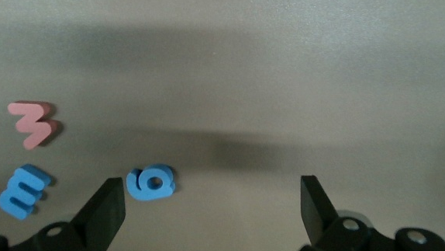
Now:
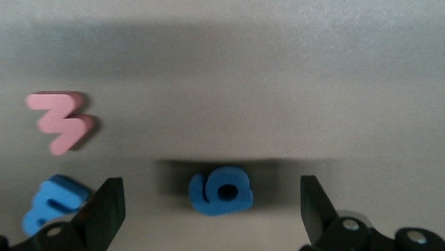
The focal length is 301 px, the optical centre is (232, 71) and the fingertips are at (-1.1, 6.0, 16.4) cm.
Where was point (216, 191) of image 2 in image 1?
[146, 182]
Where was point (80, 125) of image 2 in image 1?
[47, 127]
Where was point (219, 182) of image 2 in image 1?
[148, 175]
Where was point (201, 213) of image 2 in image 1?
[135, 197]
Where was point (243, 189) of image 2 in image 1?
[167, 180]
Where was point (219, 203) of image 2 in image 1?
[148, 190]
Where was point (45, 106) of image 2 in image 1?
[21, 112]
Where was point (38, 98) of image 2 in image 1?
[16, 106]
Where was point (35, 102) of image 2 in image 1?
[14, 109]
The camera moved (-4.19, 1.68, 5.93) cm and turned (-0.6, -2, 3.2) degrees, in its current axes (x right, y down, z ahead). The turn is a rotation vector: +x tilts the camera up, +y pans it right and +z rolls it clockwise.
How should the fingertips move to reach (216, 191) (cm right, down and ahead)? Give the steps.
Match in image 1: (146, 182)
Lens distortion: small
Without the rotation = (146, 182) rotated by (0.6, 2, -3.2) degrees = (164, 182)
Shift in x = 164 - 216 = -52 px
Pixels from centre = 164 - 232 = -68 px
Depth = (focal length × move right - pixels from centre × move ahead) / shift = (301 × (-4.19) - (-68) × 5.93) / (-52) = (-1261.19 - (-403.24)) / (-52) = -857.95 / (-52) = 16.5 cm
Right of the camera = (x - centre x) × depth / focal length = (216 - 232) × 16.5 / 301 = -0.9 cm
Down from the camera = (y - centre y) × depth / focal length = (191 - 71) × 16.5 / 301 = 6.6 cm
From the fingertips = (right, down, depth) - fingertips = (-0.9, 6.6, 16.5) - (-1.1, 6.0, 16.4) = (0.2, 0.6, 0.1) cm
Between the fingers? yes
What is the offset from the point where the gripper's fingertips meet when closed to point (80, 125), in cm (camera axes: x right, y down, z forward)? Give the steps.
Match in image 1: (47, 127)
Lens distortion: small, but there's too little parallax to triangulate reliably
Estimated depth ≈ 15.9 cm
Right of the camera = (x - centre x) × depth / focal length = (80 - 232) × 15.9 / 301 = -8.0 cm
Down from the camera = (y - centre y) × depth / focal length = (125 - 71) × 15.9 / 301 = 2.9 cm
From the fingertips = (right, down, depth) - fingertips = (-8.0, 2.9, 15.9) - (-1.1, 6.0, 16.4) = (-6.9, -3.1, -0.5) cm
Between the fingers? no
